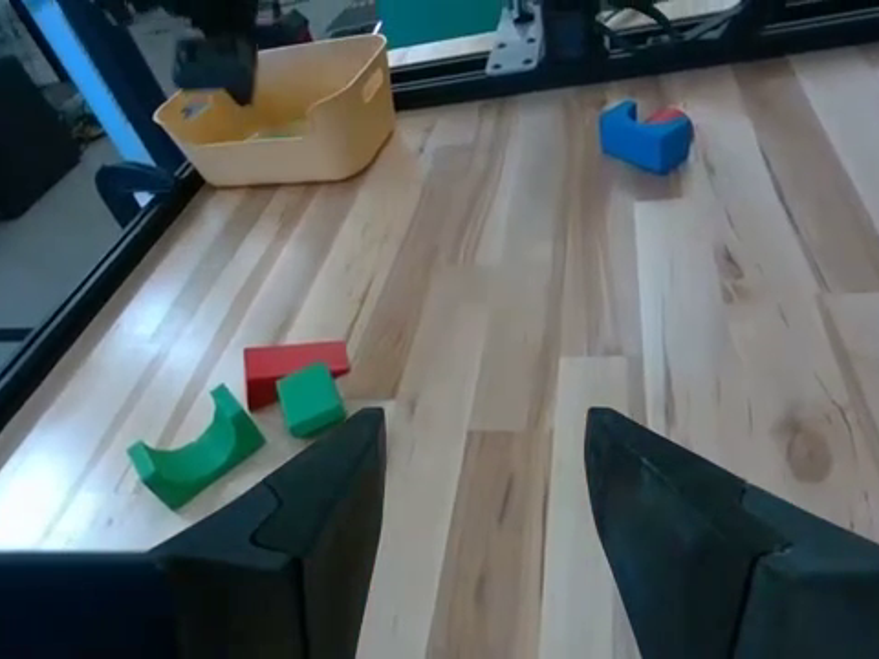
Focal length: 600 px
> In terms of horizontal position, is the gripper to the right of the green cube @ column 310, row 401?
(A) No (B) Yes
B
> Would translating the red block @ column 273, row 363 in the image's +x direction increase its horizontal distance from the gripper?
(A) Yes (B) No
B
